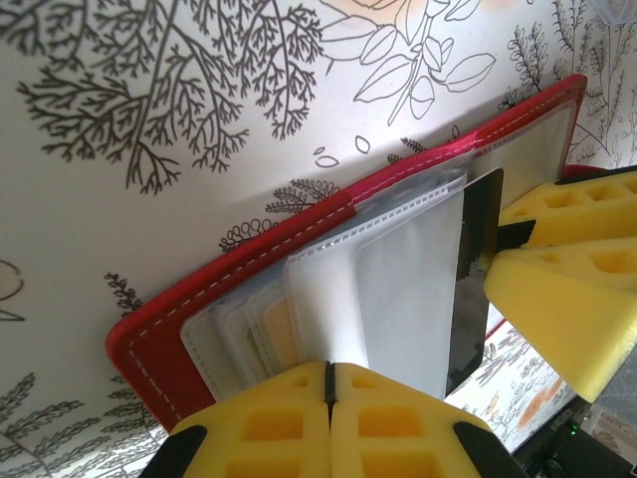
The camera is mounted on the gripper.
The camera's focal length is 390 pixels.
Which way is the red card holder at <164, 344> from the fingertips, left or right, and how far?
3.2 cm left
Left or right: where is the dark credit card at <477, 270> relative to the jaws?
right
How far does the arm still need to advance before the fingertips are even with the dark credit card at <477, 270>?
3.5 cm
